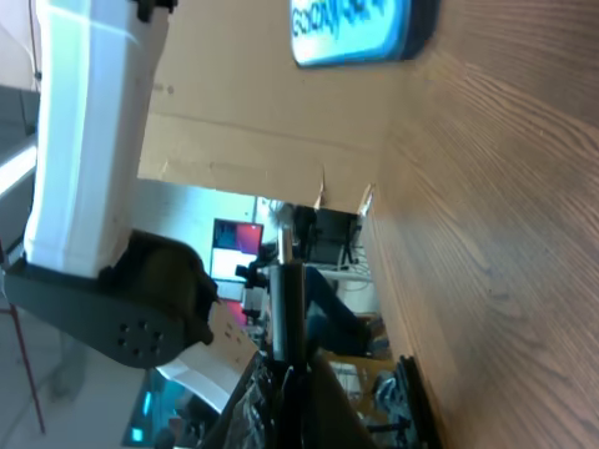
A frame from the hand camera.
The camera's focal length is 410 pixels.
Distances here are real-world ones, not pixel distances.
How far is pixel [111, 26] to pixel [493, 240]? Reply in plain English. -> Pixel [111, 26] and pixel [493, 240] are 0.383 m apart.
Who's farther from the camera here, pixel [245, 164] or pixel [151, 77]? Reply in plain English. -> Between pixel [245, 164] and pixel [151, 77], the greater distance from the camera belongs to pixel [245, 164].
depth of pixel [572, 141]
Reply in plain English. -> The camera is separated from pixel [572, 141] by 0.332 m.
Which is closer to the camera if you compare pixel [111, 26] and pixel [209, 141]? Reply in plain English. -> Of pixel [209, 141] and pixel [111, 26], the one nearer the lens is pixel [111, 26].
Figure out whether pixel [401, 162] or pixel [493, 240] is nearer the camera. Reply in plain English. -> Between pixel [401, 162] and pixel [493, 240], the nearer to the camera turns out to be pixel [493, 240].
